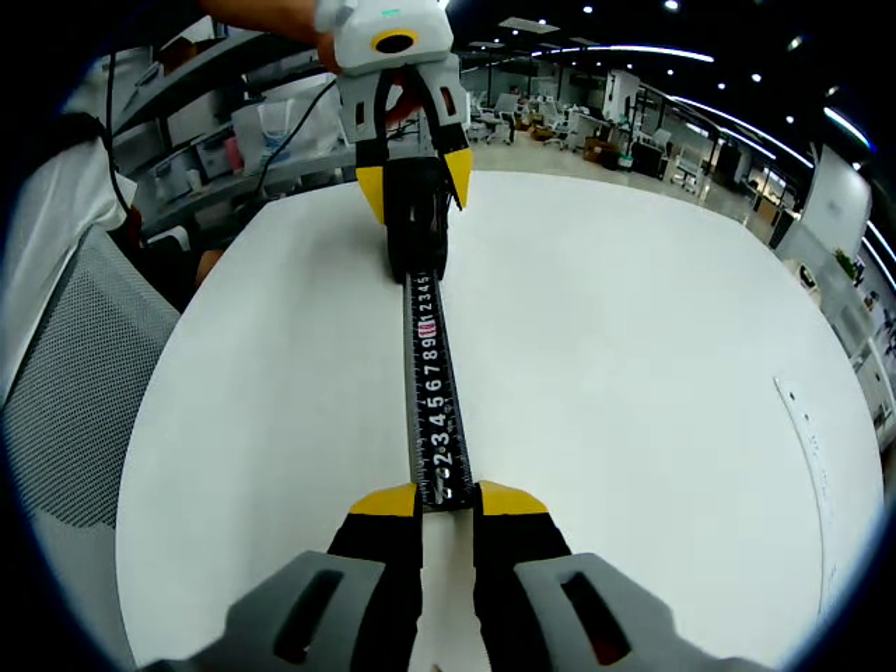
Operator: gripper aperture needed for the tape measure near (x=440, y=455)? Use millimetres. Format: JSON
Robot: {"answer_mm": 25}
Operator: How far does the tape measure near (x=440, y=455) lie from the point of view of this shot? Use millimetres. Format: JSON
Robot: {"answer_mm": 129}
